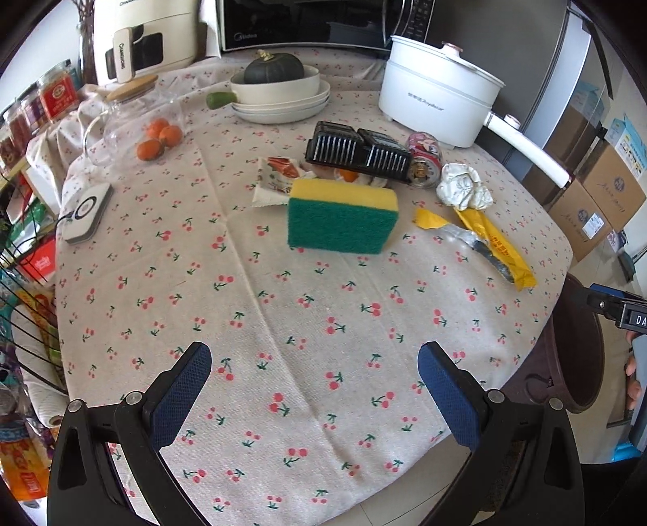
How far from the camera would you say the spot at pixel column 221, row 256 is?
roughly 21.3 centimetres
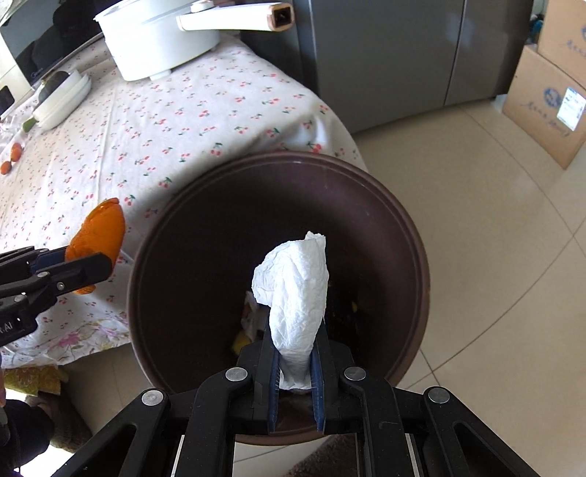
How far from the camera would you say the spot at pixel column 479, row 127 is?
roughly 61.3 centimetres
